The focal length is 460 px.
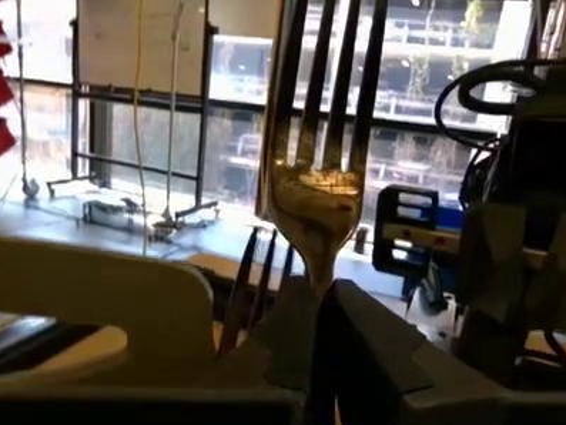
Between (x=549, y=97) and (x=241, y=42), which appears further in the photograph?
(x=241, y=42)

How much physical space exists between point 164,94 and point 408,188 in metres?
3.20

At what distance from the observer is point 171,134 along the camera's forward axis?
10.946 ft

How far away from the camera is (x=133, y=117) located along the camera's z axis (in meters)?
3.39

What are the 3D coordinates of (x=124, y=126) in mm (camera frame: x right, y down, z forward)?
(-1175, -638, 3418)

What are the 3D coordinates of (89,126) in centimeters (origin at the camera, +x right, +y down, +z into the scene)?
(-146.9, -65.1, 347.9)

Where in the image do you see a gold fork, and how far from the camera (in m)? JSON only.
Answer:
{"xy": [318, 180], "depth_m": 0.106}

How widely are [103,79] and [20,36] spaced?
0.62 m

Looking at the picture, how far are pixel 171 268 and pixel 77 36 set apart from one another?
3714 mm

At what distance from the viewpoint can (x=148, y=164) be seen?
3.44m

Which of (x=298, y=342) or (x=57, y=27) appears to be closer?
(x=298, y=342)

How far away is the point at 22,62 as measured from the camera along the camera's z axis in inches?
133.58

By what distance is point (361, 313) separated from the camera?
0.280 ft

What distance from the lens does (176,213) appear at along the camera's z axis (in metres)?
3.21

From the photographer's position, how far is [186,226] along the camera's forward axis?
123.08 inches

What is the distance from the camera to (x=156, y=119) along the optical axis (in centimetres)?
334.2

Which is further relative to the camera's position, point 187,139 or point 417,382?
point 187,139

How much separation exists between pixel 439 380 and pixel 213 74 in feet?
10.84
